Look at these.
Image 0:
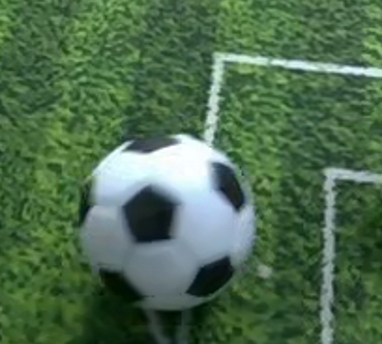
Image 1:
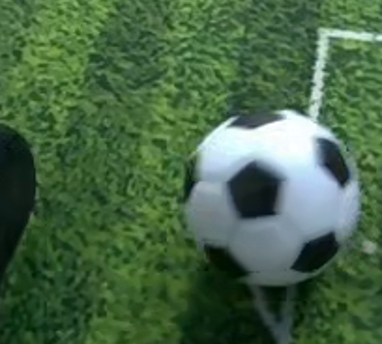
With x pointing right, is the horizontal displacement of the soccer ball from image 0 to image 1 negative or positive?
positive

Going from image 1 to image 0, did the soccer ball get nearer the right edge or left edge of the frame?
left edge

